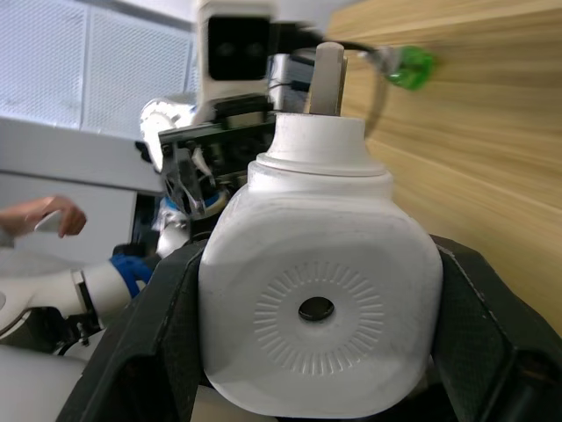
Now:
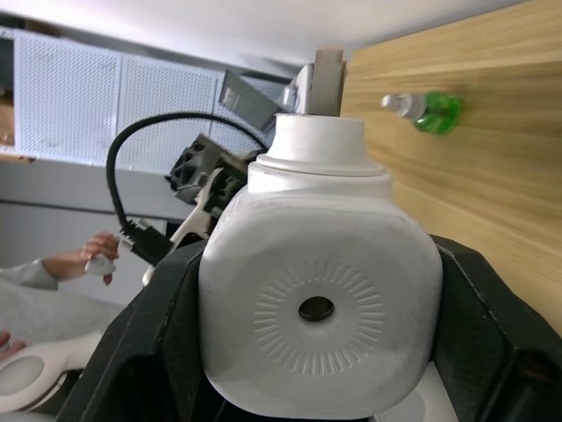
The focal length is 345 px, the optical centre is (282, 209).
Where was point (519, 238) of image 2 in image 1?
[480, 184]
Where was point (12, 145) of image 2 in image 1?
out of view
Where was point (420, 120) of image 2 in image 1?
[394, 76]
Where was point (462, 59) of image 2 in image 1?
[438, 15]
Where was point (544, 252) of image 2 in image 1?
[502, 195]
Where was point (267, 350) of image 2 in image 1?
moved
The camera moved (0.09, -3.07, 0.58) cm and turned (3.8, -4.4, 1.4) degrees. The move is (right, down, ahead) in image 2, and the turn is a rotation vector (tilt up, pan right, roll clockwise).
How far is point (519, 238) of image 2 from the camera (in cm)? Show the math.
Match in image 1: (480, 184)
Lens distortion: small
Without the rotation = (480, 184) rotated by (-3.8, 4.4, -1.4) degrees = (516, 201)
Disparity in y = 201 - 238 = -37 px
Pixels from centre = 201 - 209 = -8 px
Depth = (focal length × move down - pixels from centre × move ahead) / disparity = (345 × (-3.07) - (-8) × 0.58) / (-37) = (-1059.15 - (-4.64)) / (-37) = -1054.51 / (-37) = 28.5 cm
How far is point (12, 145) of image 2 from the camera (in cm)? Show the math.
Match in image 1: out of view, so can't triangulate
Depth ≈ 132.8 cm
